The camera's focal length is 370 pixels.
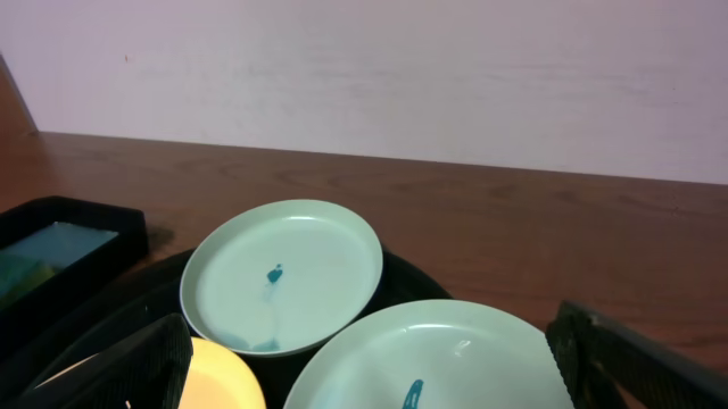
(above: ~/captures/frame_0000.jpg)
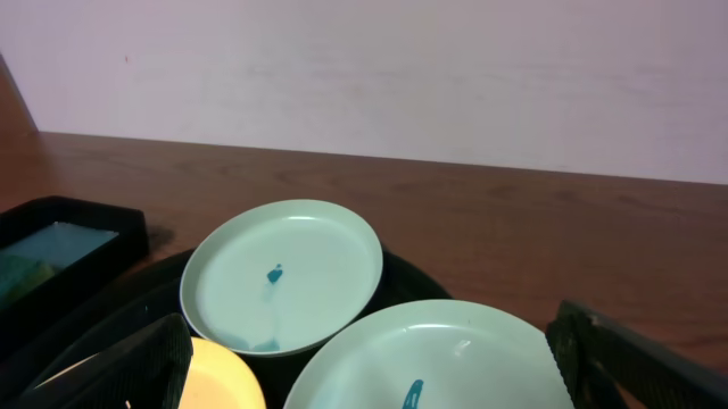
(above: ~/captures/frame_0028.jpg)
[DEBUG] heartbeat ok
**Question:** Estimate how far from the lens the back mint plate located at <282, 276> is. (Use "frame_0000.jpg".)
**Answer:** 35.4 centimeters

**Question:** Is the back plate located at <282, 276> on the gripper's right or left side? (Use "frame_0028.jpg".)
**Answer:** left

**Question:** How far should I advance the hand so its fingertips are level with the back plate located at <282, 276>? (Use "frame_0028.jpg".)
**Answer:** 22.1 centimeters

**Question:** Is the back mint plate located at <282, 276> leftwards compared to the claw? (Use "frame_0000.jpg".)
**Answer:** yep

